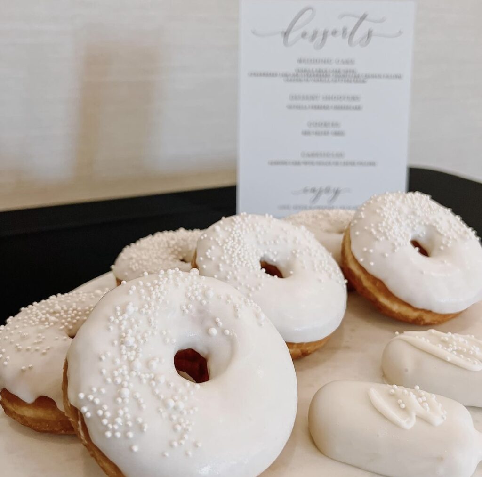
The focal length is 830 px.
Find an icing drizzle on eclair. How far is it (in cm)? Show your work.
Pixel: (407, 405)
Endpoints: (369, 397), (446, 414)
Size in pixels = sqrt((446 - 369)^2 + (414 - 397)^2) = 79 px
Real size ≈ 3.1 cm
Distance = focal length * real size / size in pixels = 830 * 3.1 / 79 = 32.6 cm
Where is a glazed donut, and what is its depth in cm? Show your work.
Pixel: (169, 402)
Endpoints: (67, 356), (294, 404)
Size in pixels = sqrt((294 - 67)^2 + (404 - 356)^2) = 232 px
Real size ≈ 8.7 cm
Distance = focal length * real size / size in pixels = 830 * 8.7 / 232 = 31.1 cm
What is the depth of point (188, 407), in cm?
30.6
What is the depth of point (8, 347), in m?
0.355
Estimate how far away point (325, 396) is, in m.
0.340
